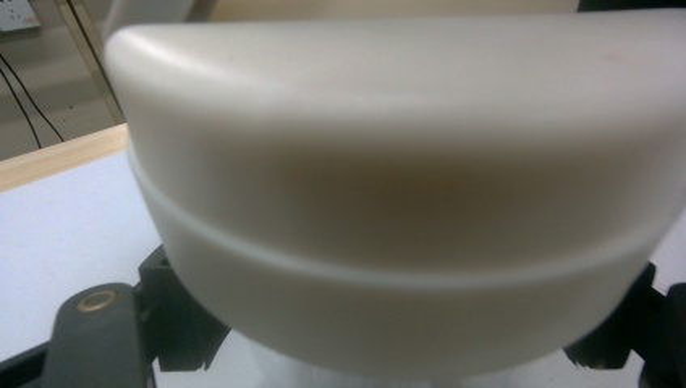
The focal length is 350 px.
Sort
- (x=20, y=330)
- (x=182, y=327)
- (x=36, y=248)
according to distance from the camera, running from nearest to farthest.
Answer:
1. (x=182, y=327)
2. (x=20, y=330)
3. (x=36, y=248)

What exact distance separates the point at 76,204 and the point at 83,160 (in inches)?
4.11

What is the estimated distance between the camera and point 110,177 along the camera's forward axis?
22.7 centimetres

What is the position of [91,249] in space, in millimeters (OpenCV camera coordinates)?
(-128, 28, 176)

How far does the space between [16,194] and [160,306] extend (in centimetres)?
22.1

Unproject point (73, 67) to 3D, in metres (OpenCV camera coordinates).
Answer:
(-0.839, -0.397, 1.083)

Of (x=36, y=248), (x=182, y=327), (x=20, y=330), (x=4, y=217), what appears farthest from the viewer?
(x=4, y=217)

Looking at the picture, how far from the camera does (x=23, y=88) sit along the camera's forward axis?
1004 mm

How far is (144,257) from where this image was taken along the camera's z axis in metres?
0.171

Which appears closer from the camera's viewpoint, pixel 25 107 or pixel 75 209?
pixel 75 209

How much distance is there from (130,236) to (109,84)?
1.269 metres

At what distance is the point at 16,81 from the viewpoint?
3.228 feet

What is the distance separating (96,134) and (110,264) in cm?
20.9

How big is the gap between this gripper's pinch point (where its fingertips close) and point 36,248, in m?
0.180

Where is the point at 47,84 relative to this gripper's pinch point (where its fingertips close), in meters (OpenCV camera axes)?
(-0.902, -0.339, 0.939)

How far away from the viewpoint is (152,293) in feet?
0.224

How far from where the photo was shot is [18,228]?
0.190 m

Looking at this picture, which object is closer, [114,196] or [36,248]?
[36,248]

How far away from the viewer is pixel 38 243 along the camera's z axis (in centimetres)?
18.1

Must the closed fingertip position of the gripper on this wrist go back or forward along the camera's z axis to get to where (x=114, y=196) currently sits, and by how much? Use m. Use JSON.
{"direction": "forward", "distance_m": 0.097}

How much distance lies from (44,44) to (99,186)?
3.775 ft

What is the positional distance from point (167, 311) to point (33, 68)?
133.8cm

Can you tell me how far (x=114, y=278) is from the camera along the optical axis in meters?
0.161

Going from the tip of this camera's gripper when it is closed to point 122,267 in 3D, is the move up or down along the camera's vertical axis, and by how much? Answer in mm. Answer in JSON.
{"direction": "down", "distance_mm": 28}

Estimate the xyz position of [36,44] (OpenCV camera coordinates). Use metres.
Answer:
(-0.879, -0.430, 1.000)

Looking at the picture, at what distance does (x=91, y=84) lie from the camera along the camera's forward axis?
3.733ft

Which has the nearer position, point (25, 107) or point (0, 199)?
point (0, 199)
